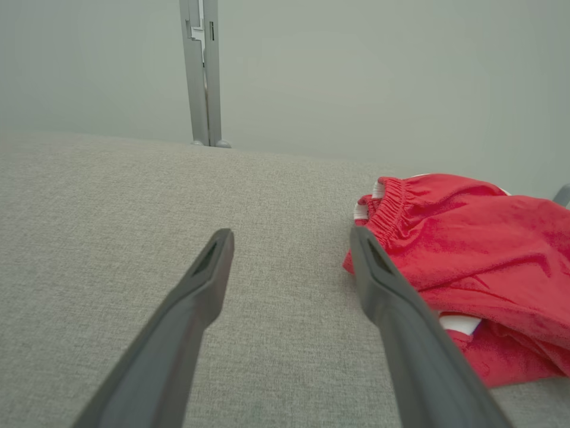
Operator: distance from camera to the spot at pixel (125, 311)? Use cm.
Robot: about 19.0 centimetres
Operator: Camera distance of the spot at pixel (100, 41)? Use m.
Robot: about 0.621 metres
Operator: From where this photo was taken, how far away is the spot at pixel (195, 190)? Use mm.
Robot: about 308 millimetres
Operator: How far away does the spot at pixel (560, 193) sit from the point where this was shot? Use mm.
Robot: about 771 millimetres
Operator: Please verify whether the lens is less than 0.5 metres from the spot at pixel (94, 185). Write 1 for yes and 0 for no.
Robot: 1
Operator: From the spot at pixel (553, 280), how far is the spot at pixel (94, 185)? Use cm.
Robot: about 40.2 centimetres
